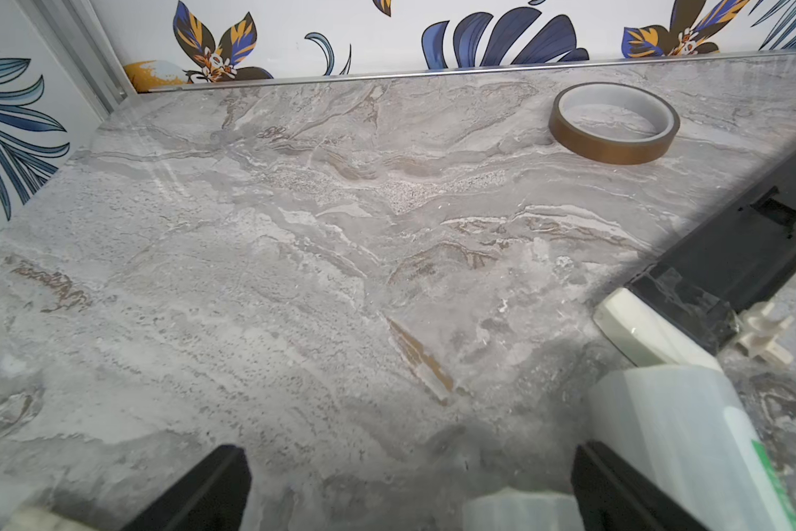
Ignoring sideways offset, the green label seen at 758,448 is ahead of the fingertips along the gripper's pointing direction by 7 mm.
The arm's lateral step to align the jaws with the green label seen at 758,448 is 100 mm to the right.
